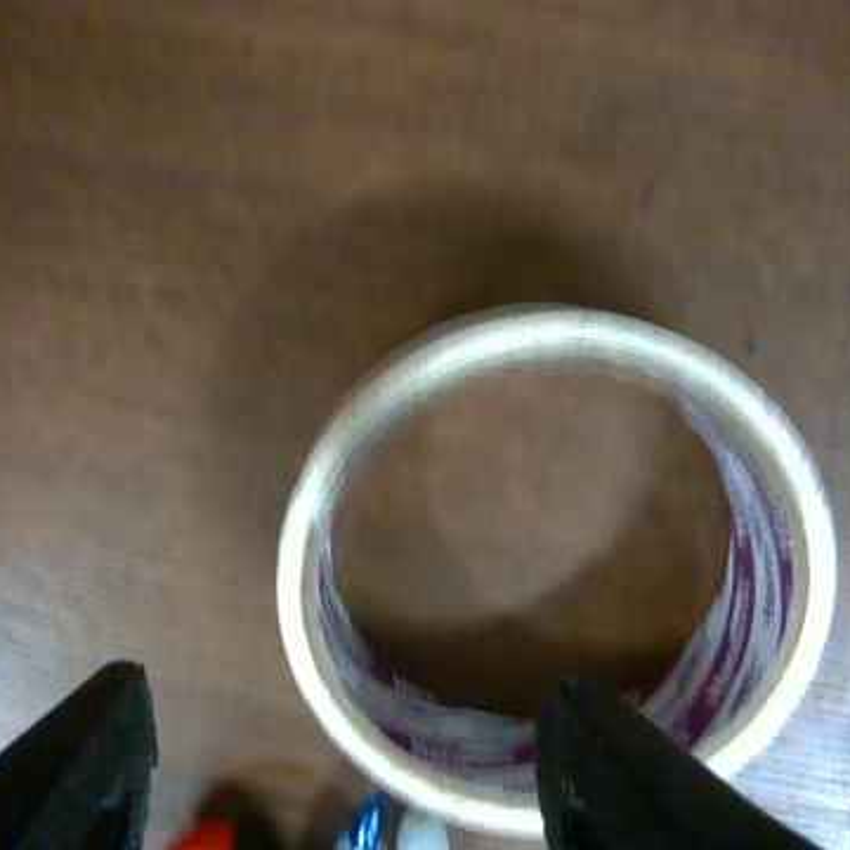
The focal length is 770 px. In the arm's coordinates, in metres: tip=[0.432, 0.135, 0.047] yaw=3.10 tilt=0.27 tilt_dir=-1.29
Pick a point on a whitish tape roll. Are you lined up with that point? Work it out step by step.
Whitish tape roll: at (785, 579)
Going straight down, the gripper lands at: (375, 543)
Gap right in the image ≈ 0.066 m
Gap up in the image ≈ 0.005 m (measured in the arm's xy plane; from this camera angle, the point appears below the landing spot)
Image right, in the arm's axes = (cos(yaw), sin(yaw)) = (cos(3.10), sin(3.10)) = (-0.999, 0.042)
Image up, in the arm's axes = (-sin(yaw), cos(yaw)) = (-0.042, -0.999)
Move = gap right * image right + gap up * image up = 0.066 * (-0.999, 0.042) + 0.005 * (-0.042, -0.999) = (-0.066, -0.002) m
Goal = tip + move = (0.432, 0.135) + (-0.066, -0.002) = (0.366, 0.133) m
Length of the move = sqrt((-0.066)^2 + (-0.002)^2) = 0.066 m
Lined up (within 0.02 m)? 0.066 >= 0.02, so no
